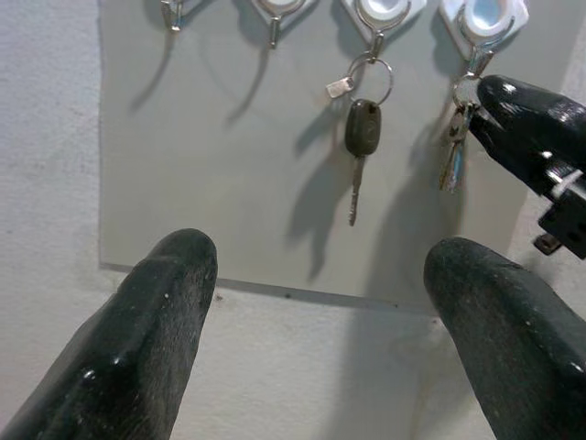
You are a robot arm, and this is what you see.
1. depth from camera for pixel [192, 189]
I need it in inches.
10.1
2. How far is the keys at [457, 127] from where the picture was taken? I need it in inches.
9.1
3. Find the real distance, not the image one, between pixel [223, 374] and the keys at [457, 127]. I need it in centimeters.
25.3
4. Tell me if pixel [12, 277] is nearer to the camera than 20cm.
no
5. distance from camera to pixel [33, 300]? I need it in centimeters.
28.6
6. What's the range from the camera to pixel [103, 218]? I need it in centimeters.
26.6
